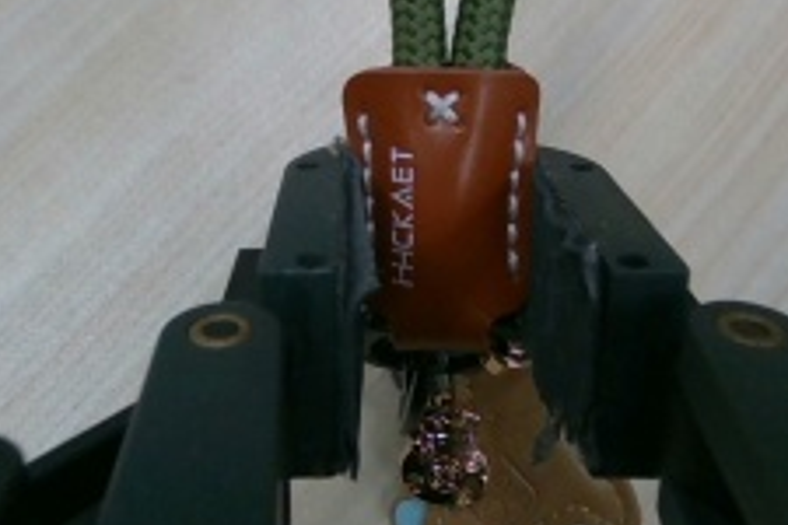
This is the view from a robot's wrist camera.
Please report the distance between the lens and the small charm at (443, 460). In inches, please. roughly 4.3 in
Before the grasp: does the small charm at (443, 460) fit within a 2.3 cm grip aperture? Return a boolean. true
